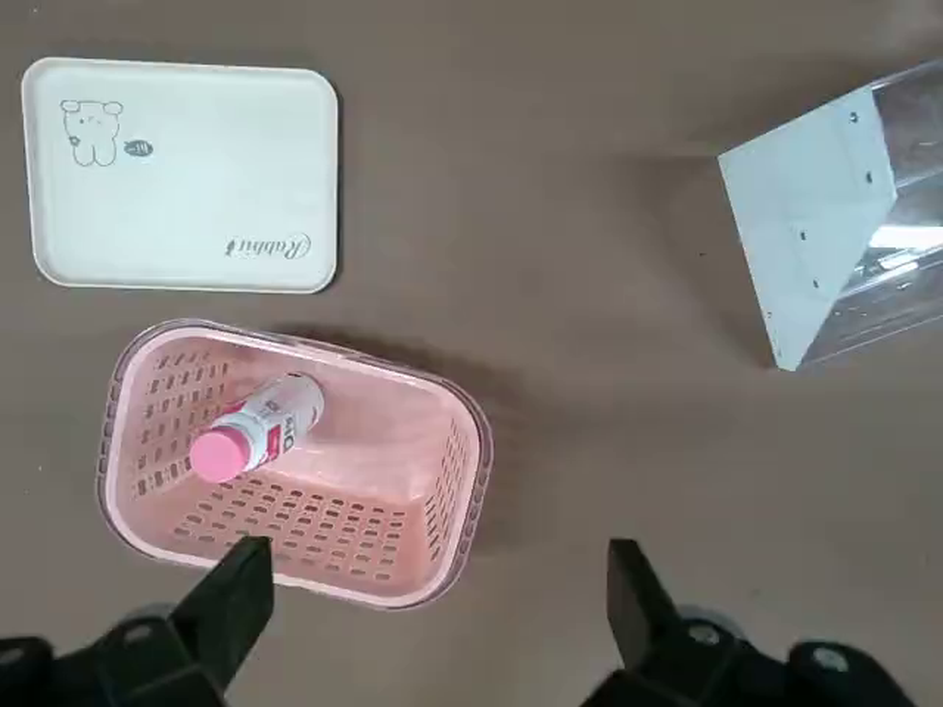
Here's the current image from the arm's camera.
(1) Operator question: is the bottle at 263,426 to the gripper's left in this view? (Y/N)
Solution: Y
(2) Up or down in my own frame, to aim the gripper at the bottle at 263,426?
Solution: Down
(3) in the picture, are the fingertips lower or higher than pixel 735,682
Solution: Higher
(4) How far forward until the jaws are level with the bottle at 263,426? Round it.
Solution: Approximately 0.28 meters
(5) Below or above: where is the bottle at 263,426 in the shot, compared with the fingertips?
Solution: Above
